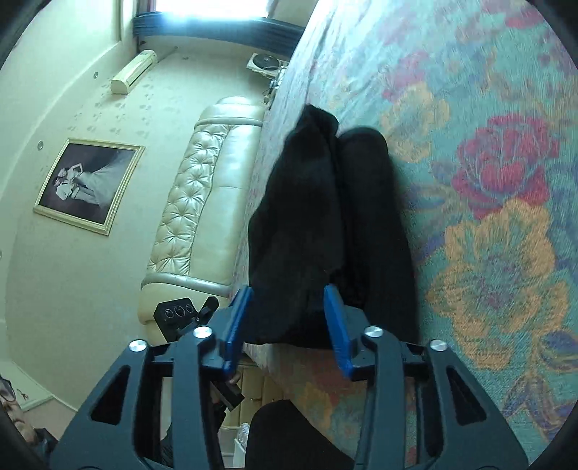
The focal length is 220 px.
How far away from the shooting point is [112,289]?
1.25m

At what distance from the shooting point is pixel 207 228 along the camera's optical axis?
1.32m

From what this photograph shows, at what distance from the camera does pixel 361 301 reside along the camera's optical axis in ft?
0.44

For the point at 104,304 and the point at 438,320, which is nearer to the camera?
the point at 438,320

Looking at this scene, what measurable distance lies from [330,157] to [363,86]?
0.12 metres

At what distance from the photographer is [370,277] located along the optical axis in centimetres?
12.8

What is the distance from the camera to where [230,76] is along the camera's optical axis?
86.77 inches

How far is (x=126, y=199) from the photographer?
1.49 metres

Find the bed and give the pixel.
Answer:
[488, 180]

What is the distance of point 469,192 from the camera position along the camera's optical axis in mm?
81

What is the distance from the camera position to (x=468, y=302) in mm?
71

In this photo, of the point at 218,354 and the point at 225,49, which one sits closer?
the point at 218,354

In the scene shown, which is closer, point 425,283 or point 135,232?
point 425,283

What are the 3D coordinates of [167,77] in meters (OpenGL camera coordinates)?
(-1.570, 2.034, -2.003)

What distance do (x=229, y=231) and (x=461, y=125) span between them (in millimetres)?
1314

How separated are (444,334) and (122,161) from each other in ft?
7.58

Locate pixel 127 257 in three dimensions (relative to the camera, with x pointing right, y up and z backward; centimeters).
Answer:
(-123.2, -17.7, -135.9)

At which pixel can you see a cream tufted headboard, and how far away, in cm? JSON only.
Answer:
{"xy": [194, 217], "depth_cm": 135.8}

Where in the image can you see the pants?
(325, 224)

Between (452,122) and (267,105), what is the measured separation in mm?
2023
